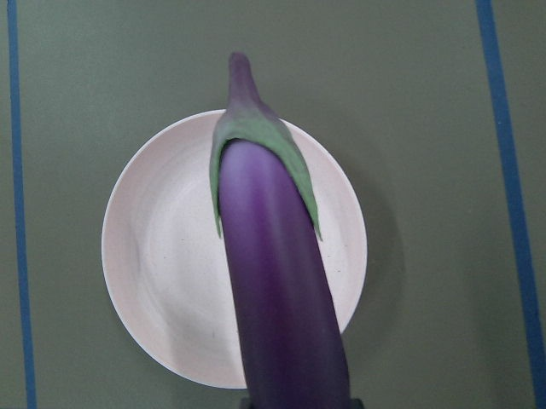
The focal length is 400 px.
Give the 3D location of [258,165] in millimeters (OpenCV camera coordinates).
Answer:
(-5, -15, 149)

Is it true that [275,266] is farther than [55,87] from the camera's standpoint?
No

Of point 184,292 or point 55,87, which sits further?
point 55,87

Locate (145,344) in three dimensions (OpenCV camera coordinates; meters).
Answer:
(-0.098, 0.106, 0.304)

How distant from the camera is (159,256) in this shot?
0.324m

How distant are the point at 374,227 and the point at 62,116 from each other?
0.290 meters

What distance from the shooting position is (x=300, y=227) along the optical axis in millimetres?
146

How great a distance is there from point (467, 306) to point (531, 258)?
0.176 ft

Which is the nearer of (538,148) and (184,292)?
(538,148)

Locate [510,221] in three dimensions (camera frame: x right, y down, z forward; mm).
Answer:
(163, 10, 272)

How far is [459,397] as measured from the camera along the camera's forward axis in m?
0.274

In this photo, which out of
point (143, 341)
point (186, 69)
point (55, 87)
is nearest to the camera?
point (143, 341)

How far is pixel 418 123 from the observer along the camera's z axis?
289mm

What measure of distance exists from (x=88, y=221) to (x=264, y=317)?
10.59 inches

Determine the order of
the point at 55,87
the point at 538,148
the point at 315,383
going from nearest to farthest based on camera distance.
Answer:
the point at 315,383, the point at 538,148, the point at 55,87

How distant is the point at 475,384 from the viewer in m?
0.272

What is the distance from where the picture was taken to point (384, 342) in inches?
11.30

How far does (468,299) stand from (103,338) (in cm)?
29.3

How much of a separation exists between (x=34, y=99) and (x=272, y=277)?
34.3 cm

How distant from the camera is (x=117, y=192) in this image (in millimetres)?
307

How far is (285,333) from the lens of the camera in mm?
131

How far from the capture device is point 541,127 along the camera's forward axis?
0.270 metres

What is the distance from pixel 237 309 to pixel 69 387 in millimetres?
290
